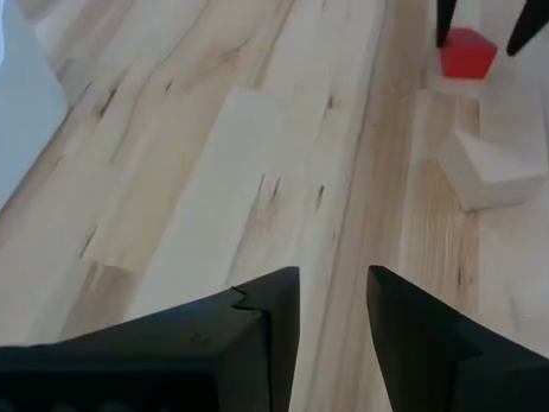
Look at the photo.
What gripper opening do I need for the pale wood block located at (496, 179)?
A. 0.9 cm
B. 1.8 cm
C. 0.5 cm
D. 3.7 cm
D. 3.7 cm
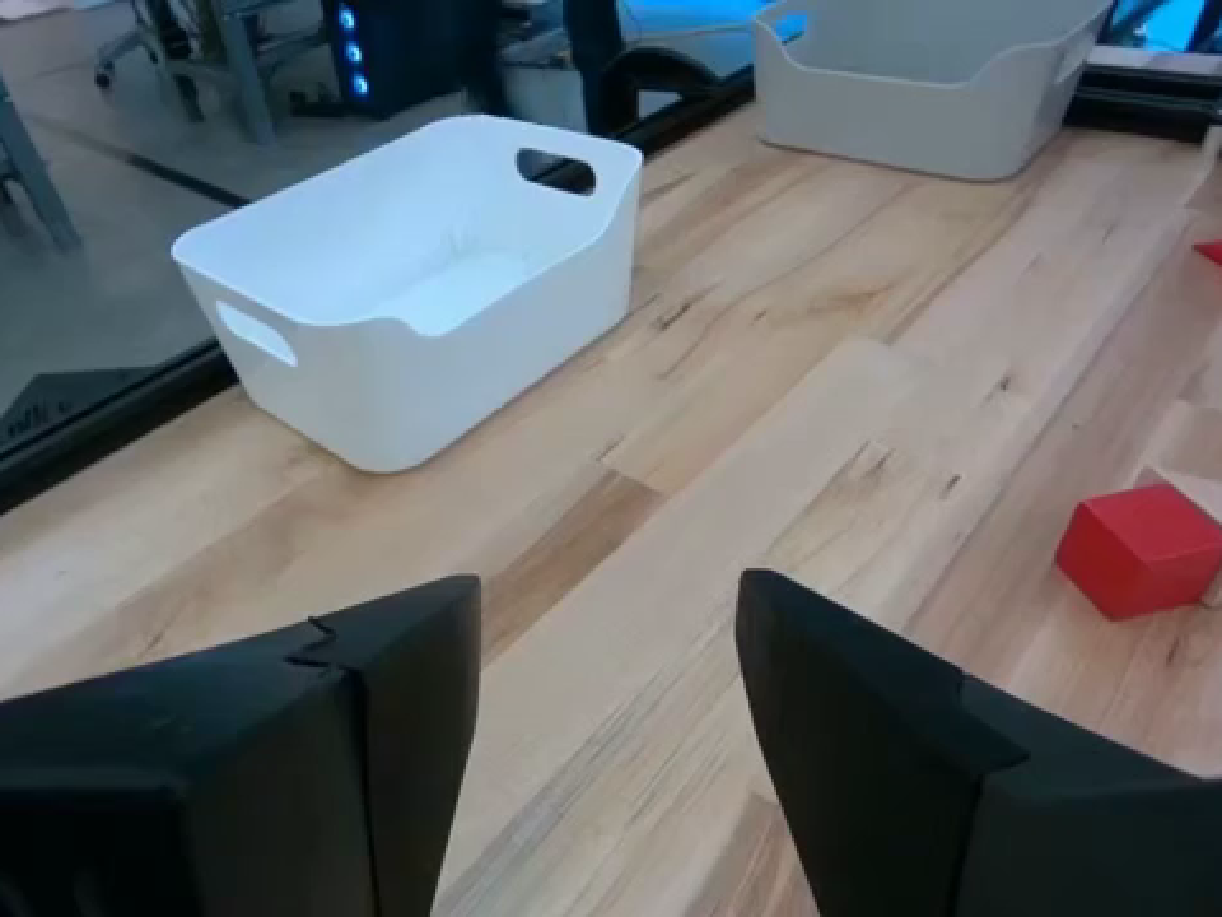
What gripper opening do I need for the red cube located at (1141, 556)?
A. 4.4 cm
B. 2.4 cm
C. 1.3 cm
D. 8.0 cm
A. 4.4 cm
